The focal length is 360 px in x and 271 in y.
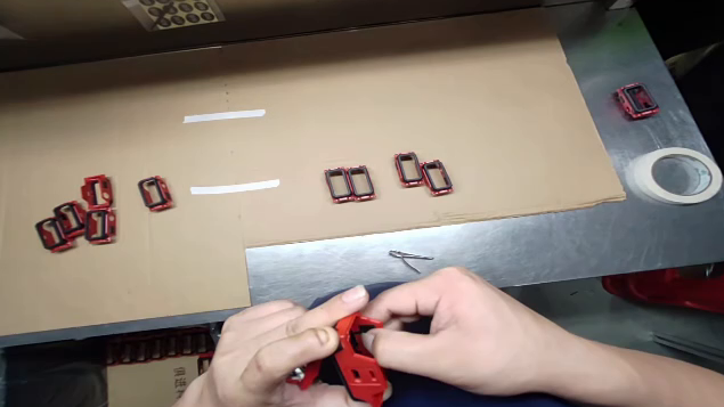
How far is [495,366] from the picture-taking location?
0.586ft

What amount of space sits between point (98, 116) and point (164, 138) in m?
0.132

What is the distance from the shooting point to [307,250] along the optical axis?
1.683 feet

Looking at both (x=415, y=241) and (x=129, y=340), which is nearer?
(x=415, y=241)

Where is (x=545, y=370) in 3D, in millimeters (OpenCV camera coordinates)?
(87, 106, 185)

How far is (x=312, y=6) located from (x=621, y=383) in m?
0.641

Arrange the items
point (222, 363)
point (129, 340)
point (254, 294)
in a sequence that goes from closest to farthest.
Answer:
point (222, 363)
point (254, 294)
point (129, 340)

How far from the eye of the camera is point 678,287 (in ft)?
3.709

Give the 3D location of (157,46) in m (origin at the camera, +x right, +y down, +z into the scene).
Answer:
(-0.340, -0.345, 0.560)

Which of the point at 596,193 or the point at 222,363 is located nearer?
the point at 222,363

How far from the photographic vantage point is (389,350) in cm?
18.8

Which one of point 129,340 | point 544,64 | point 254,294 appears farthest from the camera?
point 129,340

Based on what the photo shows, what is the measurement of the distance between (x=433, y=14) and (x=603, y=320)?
1391 mm

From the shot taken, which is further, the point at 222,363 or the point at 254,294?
the point at 254,294

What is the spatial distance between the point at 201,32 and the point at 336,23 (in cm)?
22.1

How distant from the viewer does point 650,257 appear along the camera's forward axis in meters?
0.525

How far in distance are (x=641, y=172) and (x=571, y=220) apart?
0.139 meters

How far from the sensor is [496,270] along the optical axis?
0.514m

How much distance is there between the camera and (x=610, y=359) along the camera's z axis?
0.210 metres

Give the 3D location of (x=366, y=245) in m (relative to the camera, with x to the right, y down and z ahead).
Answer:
(0.004, 0.077, 0.515)

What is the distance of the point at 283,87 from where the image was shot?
0.558 meters

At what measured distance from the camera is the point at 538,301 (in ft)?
4.264

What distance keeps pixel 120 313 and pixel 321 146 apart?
0.416m
